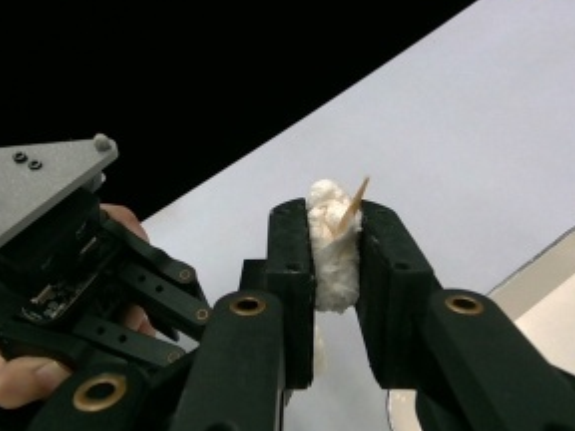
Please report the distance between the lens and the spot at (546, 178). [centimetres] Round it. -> Approximately 26 centimetres
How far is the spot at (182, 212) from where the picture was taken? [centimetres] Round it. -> Approximately 47 centimetres
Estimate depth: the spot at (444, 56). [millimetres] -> Approximately 453 millimetres
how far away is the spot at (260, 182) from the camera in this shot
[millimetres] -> Approximately 438 millimetres
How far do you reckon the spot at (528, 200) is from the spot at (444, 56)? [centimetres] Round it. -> Approximately 25 centimetres
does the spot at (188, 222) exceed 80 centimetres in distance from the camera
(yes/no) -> No
